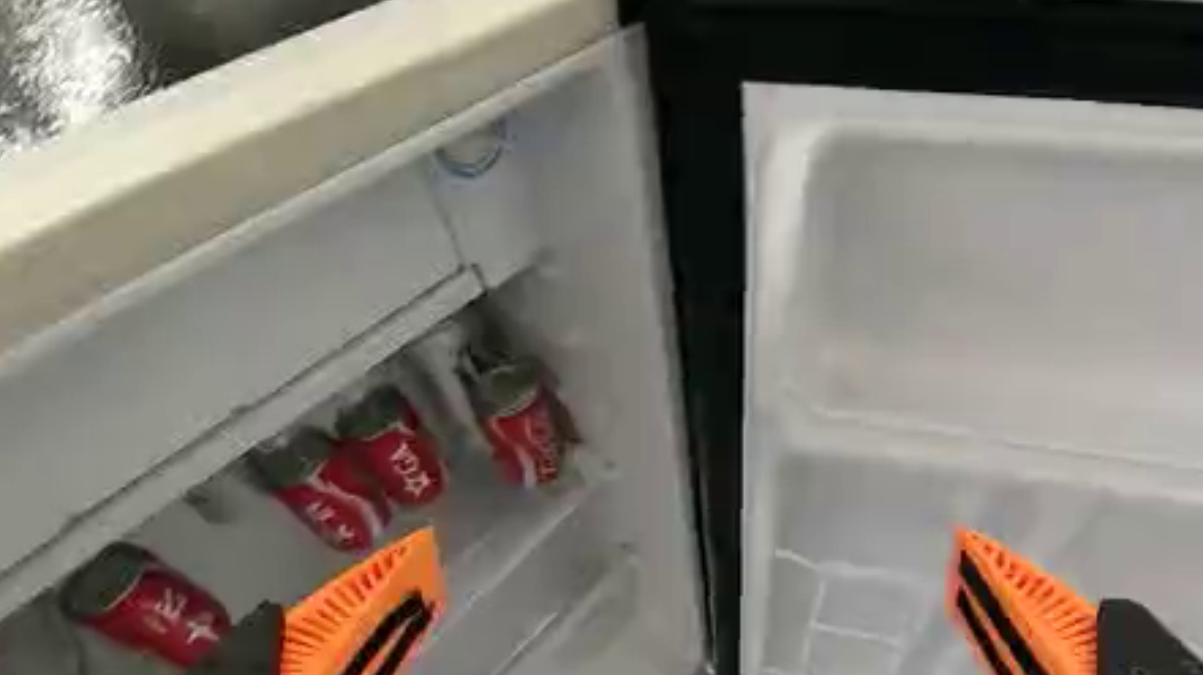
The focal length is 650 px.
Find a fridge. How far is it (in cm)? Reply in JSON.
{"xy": [1130, 281], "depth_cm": 25.3}
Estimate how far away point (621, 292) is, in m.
0.362
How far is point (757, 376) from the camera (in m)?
0.303
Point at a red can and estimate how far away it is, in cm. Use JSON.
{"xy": [126, 594], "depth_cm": 41.8}
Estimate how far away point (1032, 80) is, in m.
0.209
